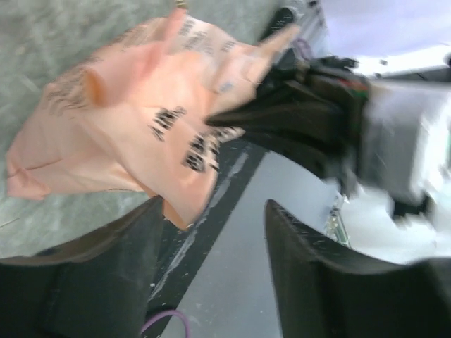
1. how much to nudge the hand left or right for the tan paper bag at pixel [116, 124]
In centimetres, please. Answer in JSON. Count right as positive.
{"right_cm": -6.3}
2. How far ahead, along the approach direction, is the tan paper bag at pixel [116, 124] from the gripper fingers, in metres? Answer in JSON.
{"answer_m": 0.051}
